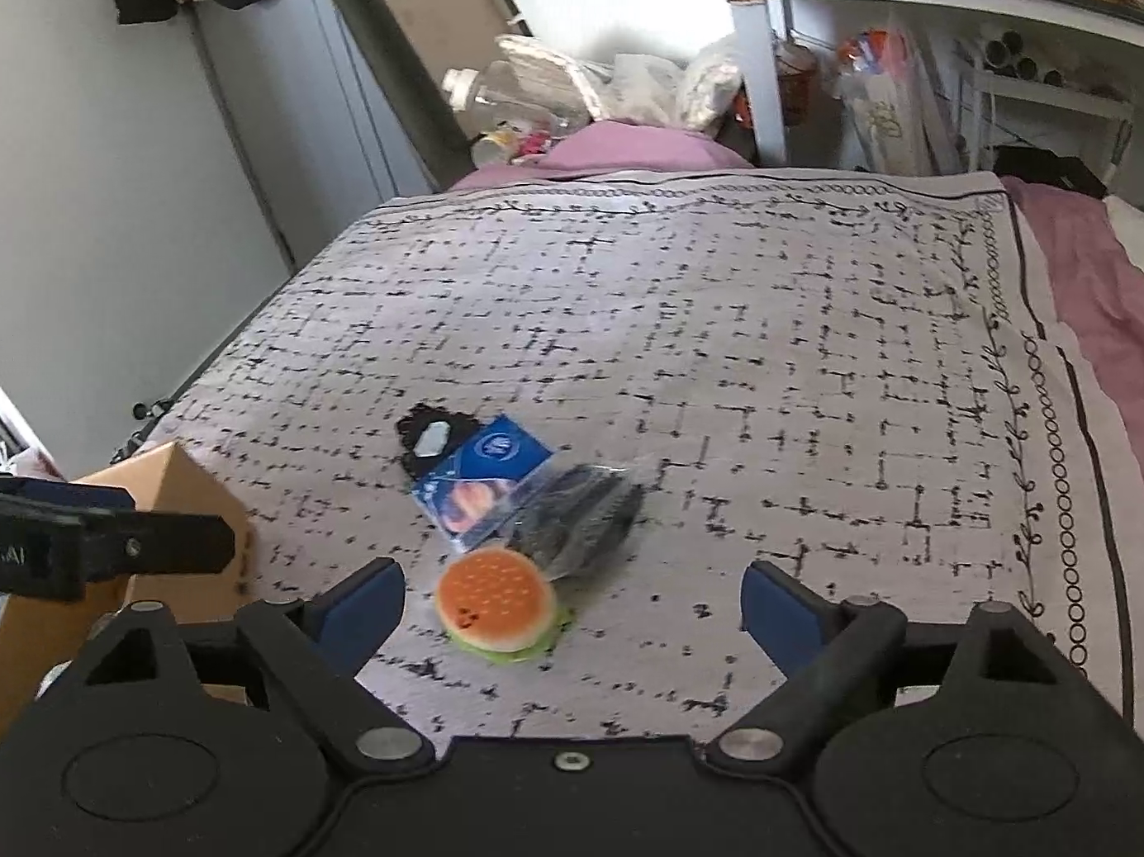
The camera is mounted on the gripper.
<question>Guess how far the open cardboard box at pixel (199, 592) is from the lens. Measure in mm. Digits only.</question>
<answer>284</answer>
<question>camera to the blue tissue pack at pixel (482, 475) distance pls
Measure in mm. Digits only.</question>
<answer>327</answer>
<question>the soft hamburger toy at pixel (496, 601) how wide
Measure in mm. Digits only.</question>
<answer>52</answer>
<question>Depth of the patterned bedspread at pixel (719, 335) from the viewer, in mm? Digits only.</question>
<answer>399</answer>
